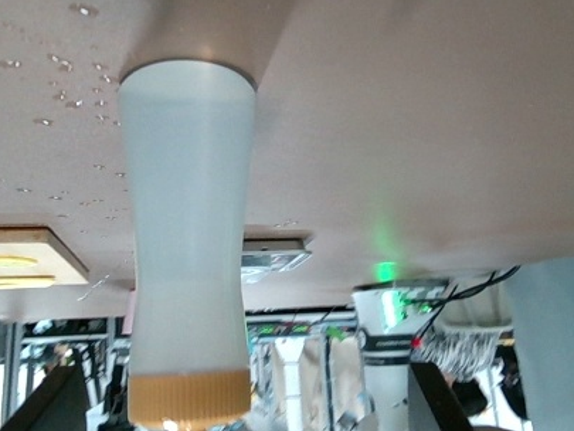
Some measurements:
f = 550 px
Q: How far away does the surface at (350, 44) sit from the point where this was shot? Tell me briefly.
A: Close to 24.9 cm.
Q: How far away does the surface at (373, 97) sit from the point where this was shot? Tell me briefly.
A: Close to 30.6 cm.
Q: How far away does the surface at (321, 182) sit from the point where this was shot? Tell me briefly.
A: Close to 46.4 cm.
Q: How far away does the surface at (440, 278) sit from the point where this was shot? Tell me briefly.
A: Close to 130.7 cm.
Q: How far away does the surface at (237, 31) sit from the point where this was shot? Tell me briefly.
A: Close to 23.3 cm.
